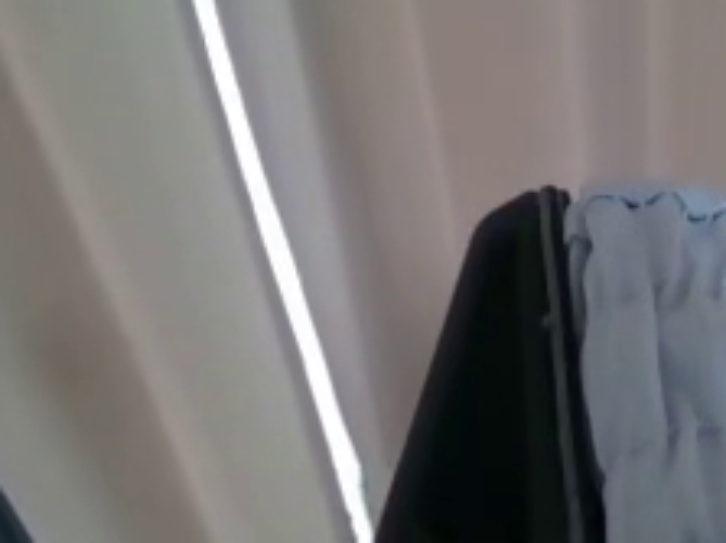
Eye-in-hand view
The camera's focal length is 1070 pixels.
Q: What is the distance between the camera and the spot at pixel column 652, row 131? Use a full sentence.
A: The spot at pixel column 652, row 131 has a depth from the camera of 71.5 cm.
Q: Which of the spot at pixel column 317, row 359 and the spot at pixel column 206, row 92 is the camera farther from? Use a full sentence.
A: Checking the spot at pixel column 317, row 359 against the spot at pixel column 206, row 92, the farther from the camera turns out to be the spot at pixel column 317, row 359.
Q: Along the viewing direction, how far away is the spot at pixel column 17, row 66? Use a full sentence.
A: The distance from the camera to the spot at pixel column 17, row 66 comes out to 62.3 cm.
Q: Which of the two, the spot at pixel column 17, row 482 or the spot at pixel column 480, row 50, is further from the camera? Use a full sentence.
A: Between the spot at pixel column 17, row 482 and the spot at pixel column 480, row 50, the object deeper in the scene is the spot at pixel column 17, row 482.
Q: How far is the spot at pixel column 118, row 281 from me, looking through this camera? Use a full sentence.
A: From the viewpoint of this photo, the spot at pixel column 118, row 281 is 73.0 cm away.
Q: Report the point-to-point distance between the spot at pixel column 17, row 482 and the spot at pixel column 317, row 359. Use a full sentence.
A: Measured point to point, the spot at pixel column 17, row 482 and the spot at pixel column 317, row 359 are 22.9 cm apart.
